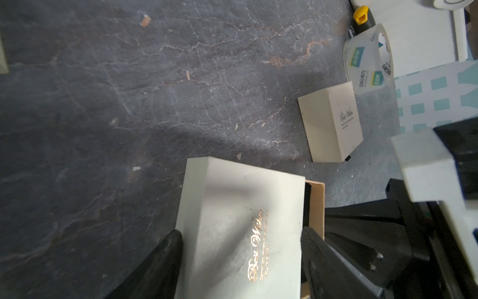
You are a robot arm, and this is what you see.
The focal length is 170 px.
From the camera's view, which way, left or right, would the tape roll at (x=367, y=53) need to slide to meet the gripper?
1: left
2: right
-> 1
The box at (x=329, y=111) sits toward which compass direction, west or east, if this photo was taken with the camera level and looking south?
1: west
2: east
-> 1
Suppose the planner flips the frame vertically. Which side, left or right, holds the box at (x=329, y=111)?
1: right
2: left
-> 1
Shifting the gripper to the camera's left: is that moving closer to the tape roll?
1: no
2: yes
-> 1
